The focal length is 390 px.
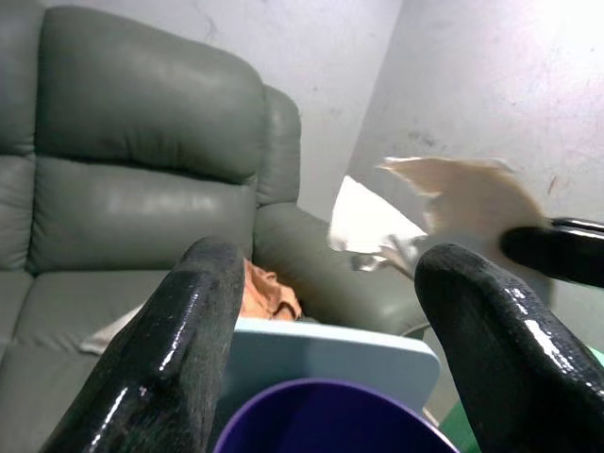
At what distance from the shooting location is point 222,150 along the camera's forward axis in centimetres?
95.3

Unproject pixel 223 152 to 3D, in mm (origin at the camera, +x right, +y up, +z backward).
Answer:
(-199, 183, -957)

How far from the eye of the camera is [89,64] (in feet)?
2.686

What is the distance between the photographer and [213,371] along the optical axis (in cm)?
7.7

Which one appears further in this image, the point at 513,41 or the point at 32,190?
the point at 513,41

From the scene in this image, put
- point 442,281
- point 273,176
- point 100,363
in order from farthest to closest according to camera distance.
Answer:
point 273,176 > point 442,281 > point 100,363

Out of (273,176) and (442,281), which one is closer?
(442,281)

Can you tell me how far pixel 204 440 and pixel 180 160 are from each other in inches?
36.12

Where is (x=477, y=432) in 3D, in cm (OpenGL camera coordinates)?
(3.5, -4.1, -7.6)

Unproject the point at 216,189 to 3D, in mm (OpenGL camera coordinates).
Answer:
(-220, 93, -977)

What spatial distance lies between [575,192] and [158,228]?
966mm

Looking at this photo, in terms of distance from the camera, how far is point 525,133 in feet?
3.237

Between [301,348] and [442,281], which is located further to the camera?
[301,348]

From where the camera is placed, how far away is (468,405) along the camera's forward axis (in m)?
0.079

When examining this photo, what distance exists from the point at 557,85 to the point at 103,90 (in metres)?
1.063

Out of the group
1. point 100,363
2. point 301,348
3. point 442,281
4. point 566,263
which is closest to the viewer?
point 100,363

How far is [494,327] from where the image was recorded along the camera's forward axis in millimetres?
68

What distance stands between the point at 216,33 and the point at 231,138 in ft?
1.302

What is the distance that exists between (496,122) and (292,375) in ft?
3.063

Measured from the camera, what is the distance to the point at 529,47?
0.997 meters

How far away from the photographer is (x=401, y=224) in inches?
10.87

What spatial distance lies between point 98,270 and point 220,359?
881 millimetres

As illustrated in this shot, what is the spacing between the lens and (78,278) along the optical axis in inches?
31.78
